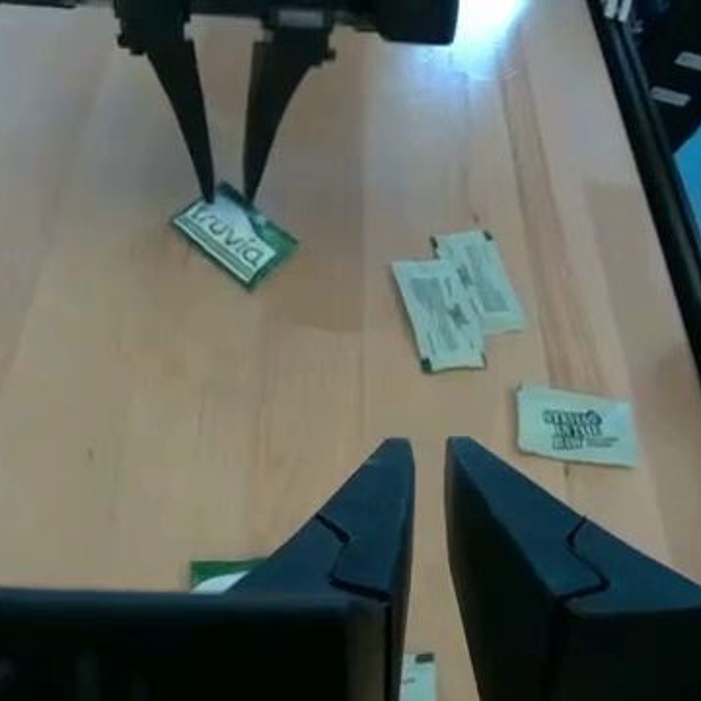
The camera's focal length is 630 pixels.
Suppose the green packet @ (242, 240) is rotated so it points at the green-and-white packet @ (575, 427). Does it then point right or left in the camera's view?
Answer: Right
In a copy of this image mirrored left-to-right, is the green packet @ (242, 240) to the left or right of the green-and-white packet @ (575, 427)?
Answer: Right
